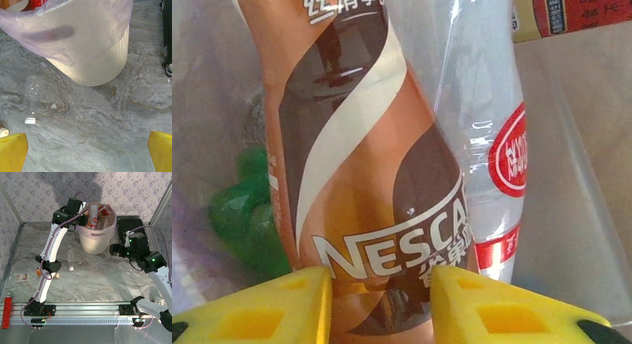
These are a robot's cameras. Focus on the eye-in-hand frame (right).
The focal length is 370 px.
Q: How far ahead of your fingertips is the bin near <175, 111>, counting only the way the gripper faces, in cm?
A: 5.4 cm
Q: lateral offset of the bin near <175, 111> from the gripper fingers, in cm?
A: left by 7.4 cm
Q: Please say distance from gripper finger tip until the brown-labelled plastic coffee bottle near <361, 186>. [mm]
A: 29 mm
